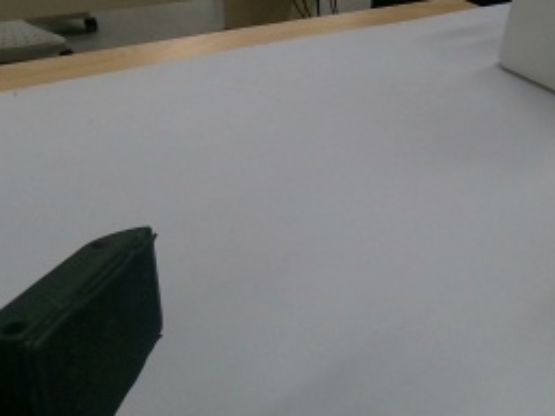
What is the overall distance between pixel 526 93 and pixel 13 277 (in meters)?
0.395

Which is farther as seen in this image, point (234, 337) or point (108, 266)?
point (234, 337)

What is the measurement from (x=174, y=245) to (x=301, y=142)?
0.390 ft

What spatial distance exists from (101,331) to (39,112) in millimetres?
294

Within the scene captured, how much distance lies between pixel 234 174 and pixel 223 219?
0.040 metres

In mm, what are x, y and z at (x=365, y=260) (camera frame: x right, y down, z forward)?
(44, 26, 228)

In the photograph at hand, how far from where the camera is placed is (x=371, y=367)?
0.597 ft

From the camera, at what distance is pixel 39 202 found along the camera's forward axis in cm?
25.5

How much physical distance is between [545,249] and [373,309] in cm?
10.8

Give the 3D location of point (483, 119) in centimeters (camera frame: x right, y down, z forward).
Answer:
(15.9, -6.9, 34.7)

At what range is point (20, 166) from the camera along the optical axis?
0.917ft

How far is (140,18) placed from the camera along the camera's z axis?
219.1 cm

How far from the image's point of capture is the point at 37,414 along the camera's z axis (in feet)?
0.204

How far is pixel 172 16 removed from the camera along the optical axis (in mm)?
2233

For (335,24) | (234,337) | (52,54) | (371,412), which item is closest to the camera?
(371,412)

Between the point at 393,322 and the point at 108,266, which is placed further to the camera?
the point at 393,322

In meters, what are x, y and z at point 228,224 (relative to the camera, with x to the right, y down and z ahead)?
(-0.025, 0.009, 0.246)

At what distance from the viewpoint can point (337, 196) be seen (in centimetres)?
26.7

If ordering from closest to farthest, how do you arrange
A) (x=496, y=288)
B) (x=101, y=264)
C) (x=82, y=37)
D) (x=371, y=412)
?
(x=101, y=264) < (x=371, y=412) < (x=496, y=288) < (x=82, y=37)

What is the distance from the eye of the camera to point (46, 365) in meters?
0.063

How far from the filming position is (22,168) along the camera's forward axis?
27.8cm

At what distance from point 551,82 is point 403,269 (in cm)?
27.5

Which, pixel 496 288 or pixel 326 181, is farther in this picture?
pixel 326 181
